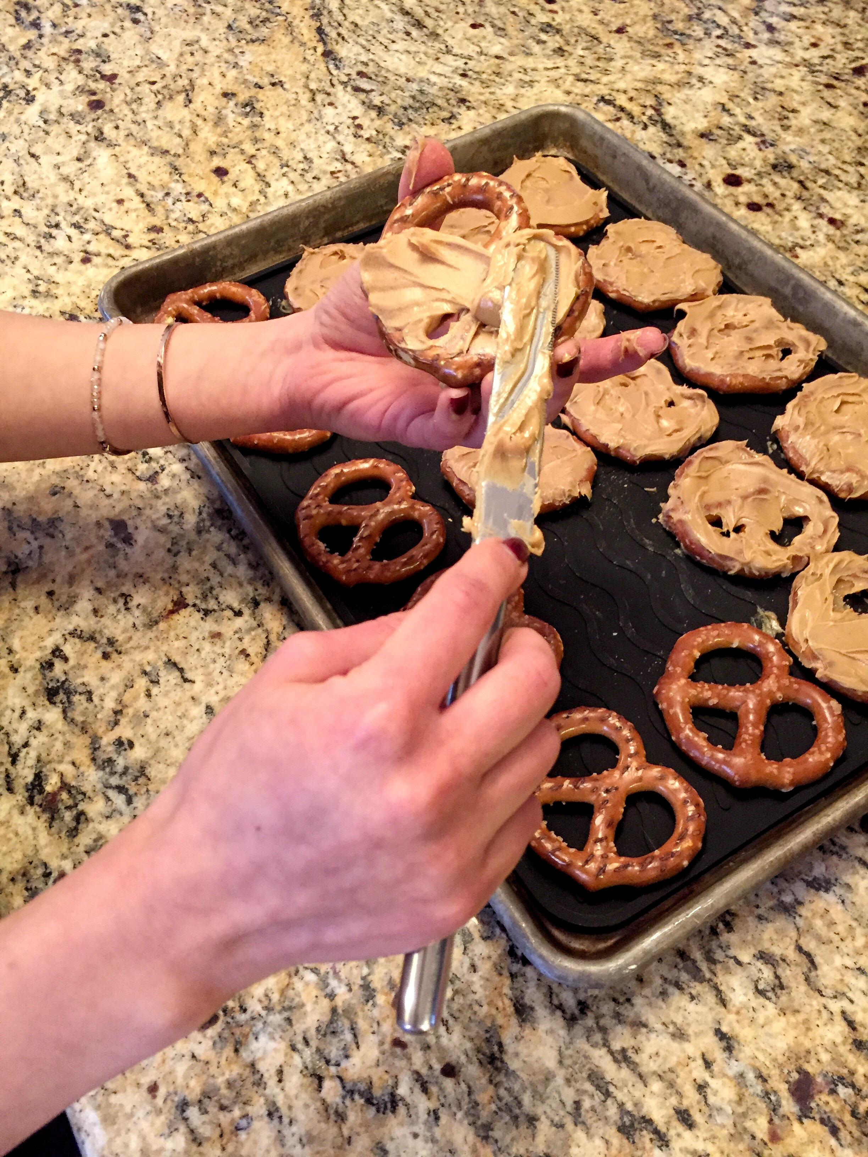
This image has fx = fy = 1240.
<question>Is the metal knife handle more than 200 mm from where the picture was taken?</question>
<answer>yes</answer>
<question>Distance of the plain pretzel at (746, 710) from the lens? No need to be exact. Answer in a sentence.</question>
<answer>The depth at the plain pretzel at (746, 710) is 441 mm.</answer>
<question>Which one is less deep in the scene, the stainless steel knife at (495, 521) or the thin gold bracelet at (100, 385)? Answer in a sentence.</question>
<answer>In the depth comparison of the stainless steel knife at (495, 521) and the thin gold bracelet at (100, 385), the closer one is the stainless steel knife.</answer>
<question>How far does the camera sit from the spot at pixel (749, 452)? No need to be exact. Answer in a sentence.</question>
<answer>By my estimate, the spot at pixel (749, 452) is 511 mm from the camera.</answer>
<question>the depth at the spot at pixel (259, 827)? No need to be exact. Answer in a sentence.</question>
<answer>The camera's distance to the spot at pixel (259, 827) comes out to 280 mm.</answer>
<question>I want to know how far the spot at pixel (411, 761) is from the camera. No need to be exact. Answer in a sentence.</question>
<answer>Seen from the camera, the spot at pixel (411, 761) lies at a depth of 274 mm.</answer>
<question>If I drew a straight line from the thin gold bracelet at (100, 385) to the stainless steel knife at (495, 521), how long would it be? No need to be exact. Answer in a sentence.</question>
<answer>The distance from the thin gold bracelet at (100, 385) to the stainless steel knife at (495, 521) is 191 mm.</answer>
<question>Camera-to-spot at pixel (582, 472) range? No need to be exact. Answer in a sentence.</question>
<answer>The range from the camera to the spot at pixel (582, 472) is 498 mm.</answer>
